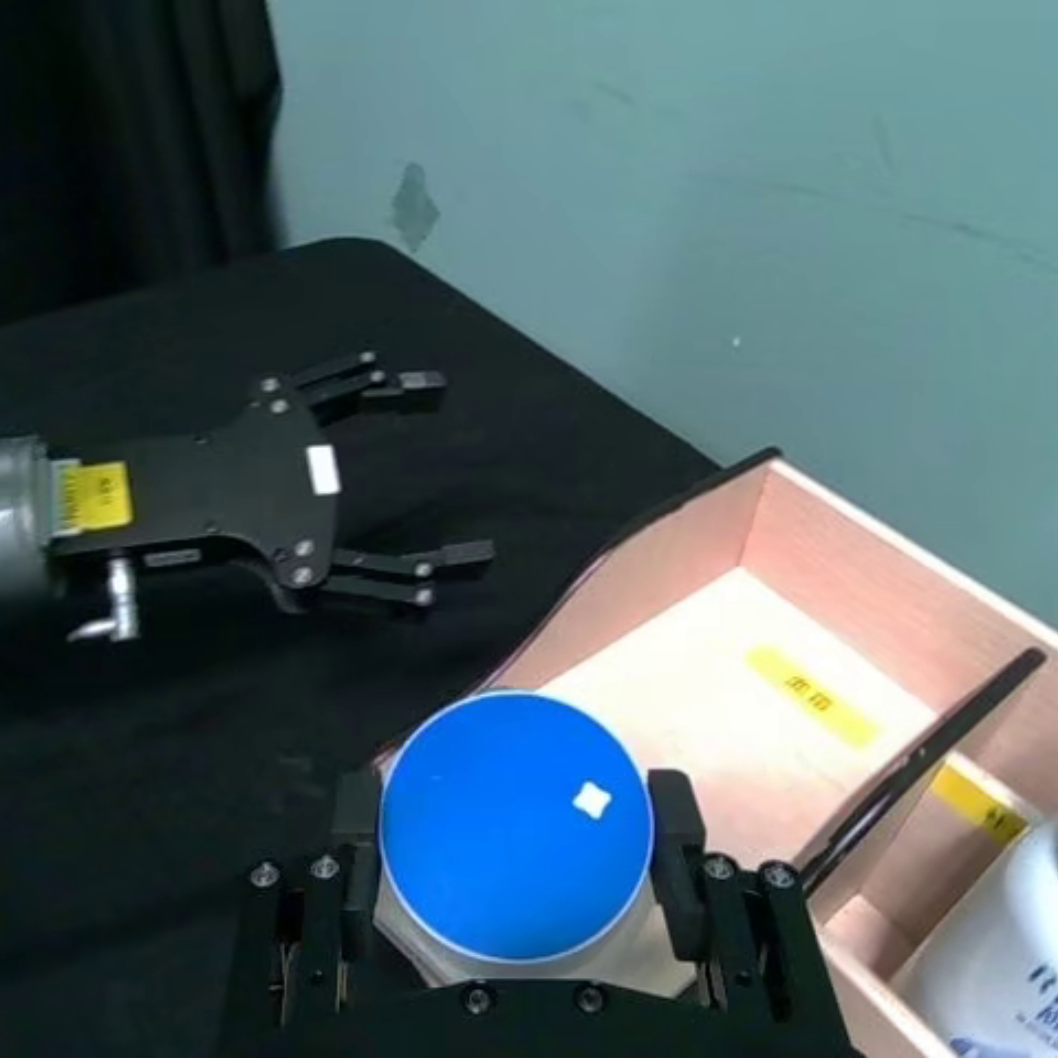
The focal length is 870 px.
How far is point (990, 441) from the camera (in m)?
0.403
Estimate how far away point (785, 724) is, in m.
0.298
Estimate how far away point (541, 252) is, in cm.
61.6
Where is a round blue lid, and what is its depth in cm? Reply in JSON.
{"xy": [516, 810], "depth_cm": 15.0}
